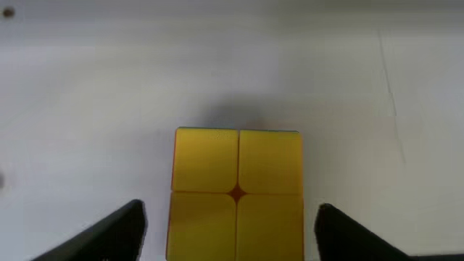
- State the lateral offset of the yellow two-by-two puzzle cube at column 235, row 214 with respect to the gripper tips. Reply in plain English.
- Probably 0.2 centimeters right.
